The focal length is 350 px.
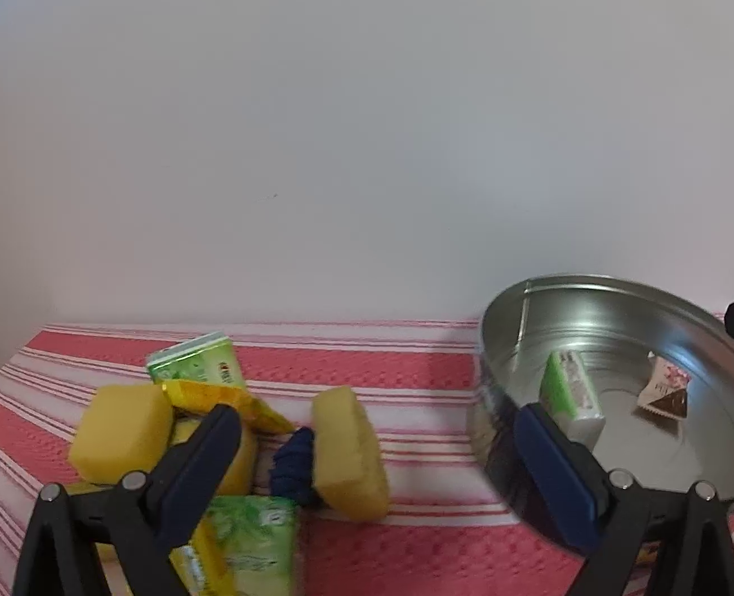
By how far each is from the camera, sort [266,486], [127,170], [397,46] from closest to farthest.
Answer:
[266,486], [397,46], [127,170]

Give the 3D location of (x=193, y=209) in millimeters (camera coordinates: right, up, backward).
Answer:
(-185, 96, -328)

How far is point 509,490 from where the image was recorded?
15.6 cm

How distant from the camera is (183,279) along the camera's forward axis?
36.4 centimetres

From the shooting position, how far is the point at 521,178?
0.30 m

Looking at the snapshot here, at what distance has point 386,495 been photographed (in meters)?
0.16

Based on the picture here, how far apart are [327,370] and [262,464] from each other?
4.27 inches

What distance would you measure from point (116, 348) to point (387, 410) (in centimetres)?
33.7

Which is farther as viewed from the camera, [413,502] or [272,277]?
[272,277]

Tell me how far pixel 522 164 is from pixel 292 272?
0.844 feet

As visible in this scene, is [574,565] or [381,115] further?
[381,115]

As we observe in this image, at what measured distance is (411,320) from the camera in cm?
36.6

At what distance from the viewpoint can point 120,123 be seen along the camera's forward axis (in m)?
0.28

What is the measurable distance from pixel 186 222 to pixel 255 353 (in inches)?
6.45

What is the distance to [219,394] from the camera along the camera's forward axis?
19.5cm

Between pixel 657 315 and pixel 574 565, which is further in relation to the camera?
pixel 657 315

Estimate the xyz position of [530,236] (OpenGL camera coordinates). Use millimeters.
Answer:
(166, 65, -321)

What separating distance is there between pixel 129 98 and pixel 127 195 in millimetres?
115

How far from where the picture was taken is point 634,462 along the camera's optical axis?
0.558 ft

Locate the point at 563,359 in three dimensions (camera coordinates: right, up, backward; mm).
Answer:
(128, -38, -196)

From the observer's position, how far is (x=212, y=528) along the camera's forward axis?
0.13m

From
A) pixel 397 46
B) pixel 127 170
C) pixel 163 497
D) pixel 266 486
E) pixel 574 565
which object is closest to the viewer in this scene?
pixel 163 497

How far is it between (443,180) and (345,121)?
0.349ft
